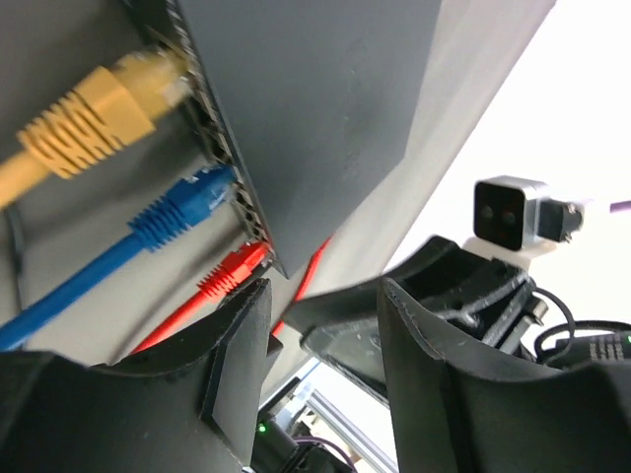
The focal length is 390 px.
> Is the yellow plug at (104, 113) further back in the scene than the blue plug at (187, 202)?
No.
> camera to point (512, 352) longer than camera to the red plug at (232, 276)?
Yes.
> Which one is farther, camera-wise: point (253, 50) or point (307, 278)?
Point (307, 278).
> Is point (263, 334) less than 0.087m out from the lens?
No.
> How far is point (420, 199) from me, looking through this camera?
0.538m.
> Compare point (393, 421) with point (347, 246): which one is closer to the camera?
Point (393, 421).
